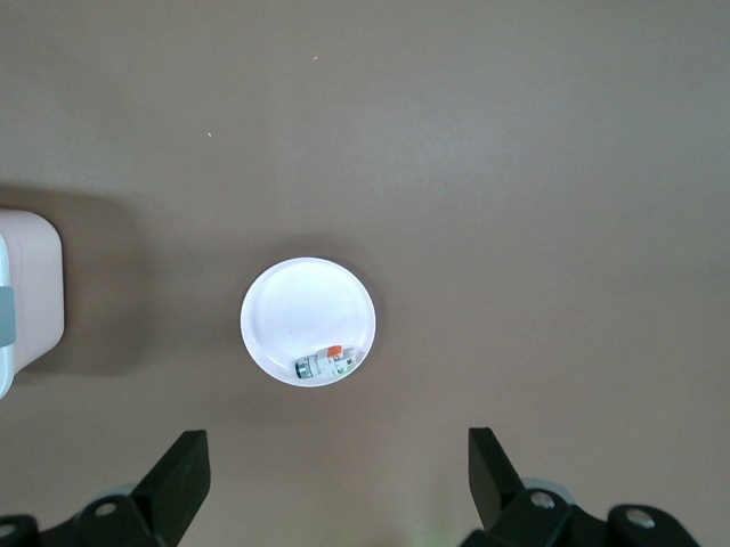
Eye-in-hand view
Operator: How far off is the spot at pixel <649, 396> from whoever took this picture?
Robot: That's 651 millimeters.
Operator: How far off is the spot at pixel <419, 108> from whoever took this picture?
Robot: That's 569 millimeters.
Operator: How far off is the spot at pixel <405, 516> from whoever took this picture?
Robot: That's 681 millimeters.
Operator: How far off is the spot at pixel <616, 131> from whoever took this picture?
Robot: That's 579 millimeters.
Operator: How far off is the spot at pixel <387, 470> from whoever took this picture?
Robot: That's 665 millimeters.
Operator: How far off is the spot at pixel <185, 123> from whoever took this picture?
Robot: That's 567 millimeters.
